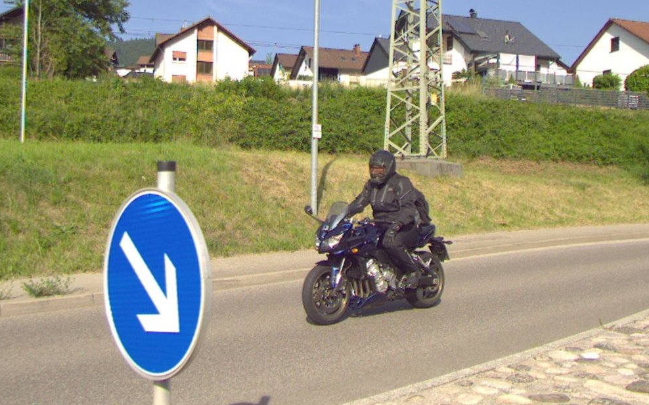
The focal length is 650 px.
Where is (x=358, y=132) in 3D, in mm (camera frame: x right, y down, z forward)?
(1864, -3956, 37875)

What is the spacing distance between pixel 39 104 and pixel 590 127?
35867 mm

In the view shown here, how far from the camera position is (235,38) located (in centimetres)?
7771

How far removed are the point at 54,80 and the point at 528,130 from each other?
3012cm

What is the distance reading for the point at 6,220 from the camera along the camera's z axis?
8.68 m

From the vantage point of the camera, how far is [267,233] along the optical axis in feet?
36.6

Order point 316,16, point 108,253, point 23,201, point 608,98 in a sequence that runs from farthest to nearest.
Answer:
point 608,98
point 316,16
point 23,201
point 108,253

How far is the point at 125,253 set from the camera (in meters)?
8.78

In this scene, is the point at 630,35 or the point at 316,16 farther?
the point at 630,35

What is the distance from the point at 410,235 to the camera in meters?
7.22

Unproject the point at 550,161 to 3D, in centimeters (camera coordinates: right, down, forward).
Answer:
(1388, -248, 4174)

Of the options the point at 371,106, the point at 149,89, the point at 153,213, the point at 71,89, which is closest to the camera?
the point at 153,213

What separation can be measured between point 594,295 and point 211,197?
21.2 ft

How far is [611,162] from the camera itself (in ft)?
141

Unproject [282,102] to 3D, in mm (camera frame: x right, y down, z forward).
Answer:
(-2679, -5960, 39600)

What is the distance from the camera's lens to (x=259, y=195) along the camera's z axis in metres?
12.5

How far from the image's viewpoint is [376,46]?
63.2 metres

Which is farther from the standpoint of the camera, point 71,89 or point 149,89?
point 149,89

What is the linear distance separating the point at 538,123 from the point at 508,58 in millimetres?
13993

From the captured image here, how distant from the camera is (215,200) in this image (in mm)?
11571

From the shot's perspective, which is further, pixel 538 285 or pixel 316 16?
pixel 316 16

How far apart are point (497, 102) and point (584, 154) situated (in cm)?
832

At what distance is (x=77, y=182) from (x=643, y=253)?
10323 mm
